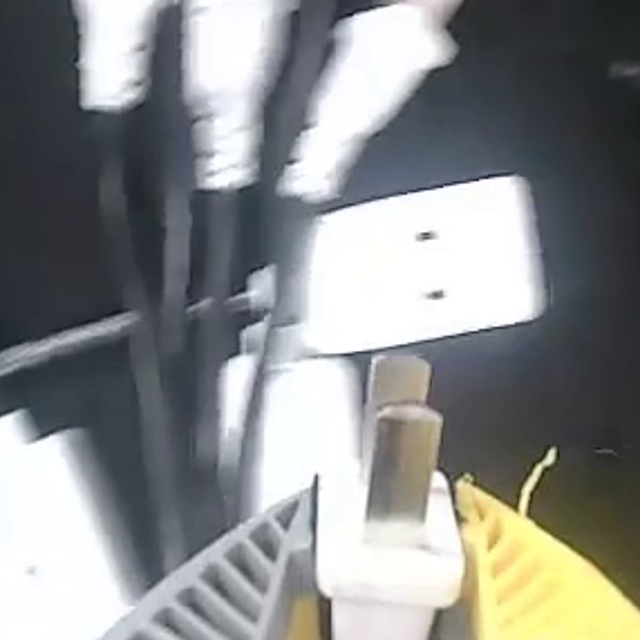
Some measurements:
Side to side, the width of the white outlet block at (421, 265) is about 3 cm.
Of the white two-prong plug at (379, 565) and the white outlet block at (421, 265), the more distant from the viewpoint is the white outlet block.
